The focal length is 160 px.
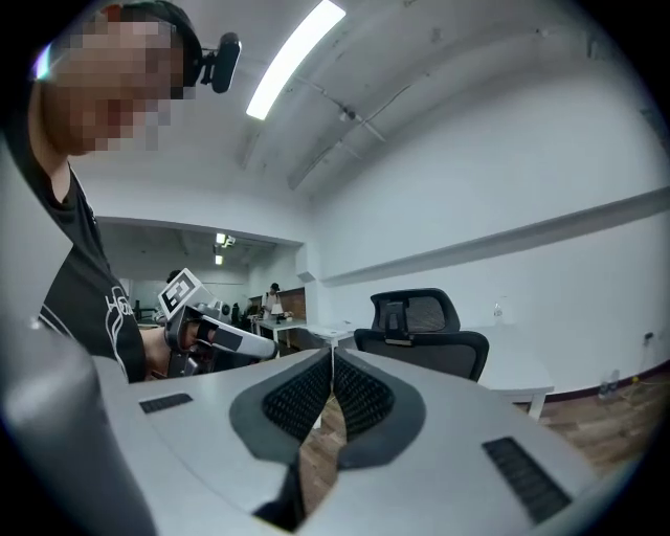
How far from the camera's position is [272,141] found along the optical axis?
174.3 centimetres

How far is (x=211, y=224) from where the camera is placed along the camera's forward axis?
171.4cm

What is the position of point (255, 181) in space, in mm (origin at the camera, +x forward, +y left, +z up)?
(2178, 1242, 1381)

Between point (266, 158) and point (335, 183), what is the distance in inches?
45.23

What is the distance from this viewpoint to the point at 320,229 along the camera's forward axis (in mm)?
2524

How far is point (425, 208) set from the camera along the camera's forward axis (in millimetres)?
1268

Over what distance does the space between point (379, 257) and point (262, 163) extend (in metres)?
2.276

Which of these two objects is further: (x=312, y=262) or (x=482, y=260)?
(x=312, y=262)

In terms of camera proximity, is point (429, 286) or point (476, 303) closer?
point (476, 303)

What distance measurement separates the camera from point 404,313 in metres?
0.475

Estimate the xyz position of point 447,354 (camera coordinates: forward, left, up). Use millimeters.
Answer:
(388, -346, -263)

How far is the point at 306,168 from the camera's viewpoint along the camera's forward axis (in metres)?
2.201

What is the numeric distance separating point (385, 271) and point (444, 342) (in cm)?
133.2

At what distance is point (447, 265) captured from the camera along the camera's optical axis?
1.184 metres

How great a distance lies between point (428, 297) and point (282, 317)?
294.7 centimetres

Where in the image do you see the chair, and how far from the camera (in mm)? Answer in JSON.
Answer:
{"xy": [424, 340], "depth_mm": 424}

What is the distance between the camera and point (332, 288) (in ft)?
7.907

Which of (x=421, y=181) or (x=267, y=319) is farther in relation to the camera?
(x=267, y=319)
